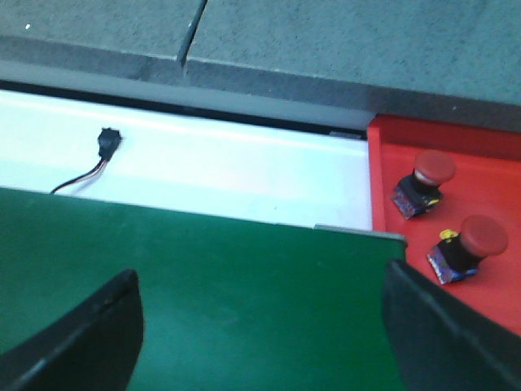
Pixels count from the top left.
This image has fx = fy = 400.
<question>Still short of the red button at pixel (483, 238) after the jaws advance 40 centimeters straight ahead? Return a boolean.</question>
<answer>false</answer>
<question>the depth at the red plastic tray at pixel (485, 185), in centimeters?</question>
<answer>Looks like 46.2 centimeters.</answer>
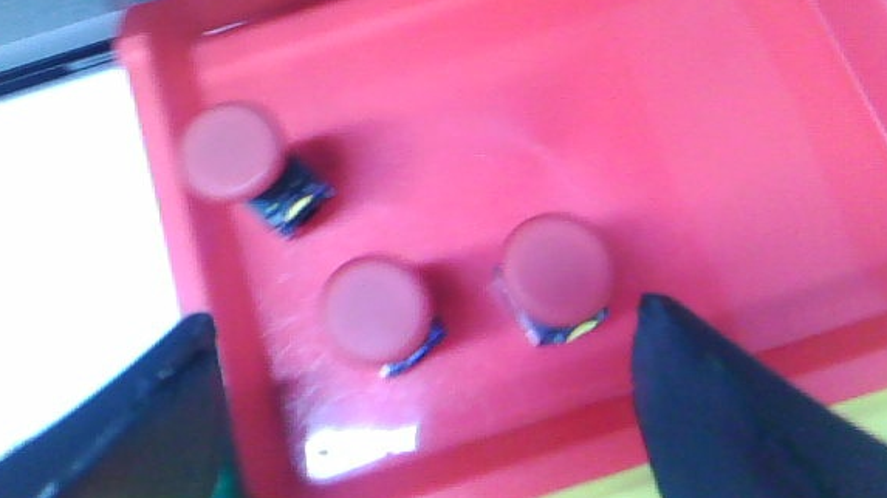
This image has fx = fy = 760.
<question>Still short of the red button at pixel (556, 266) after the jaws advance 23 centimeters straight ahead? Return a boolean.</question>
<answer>false</answer>
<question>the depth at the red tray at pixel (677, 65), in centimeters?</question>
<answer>Looks like 34.6 centimeters.</answer>
